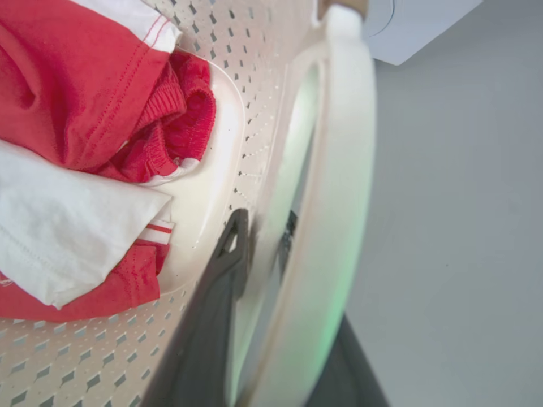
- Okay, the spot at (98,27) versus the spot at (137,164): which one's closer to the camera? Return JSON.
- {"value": "spot at (98,27)"}
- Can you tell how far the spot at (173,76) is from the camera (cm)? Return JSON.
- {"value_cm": 19.3}
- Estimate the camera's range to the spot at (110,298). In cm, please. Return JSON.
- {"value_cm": 18.9}
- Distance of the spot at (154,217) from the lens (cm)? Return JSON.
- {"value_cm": 21.2}
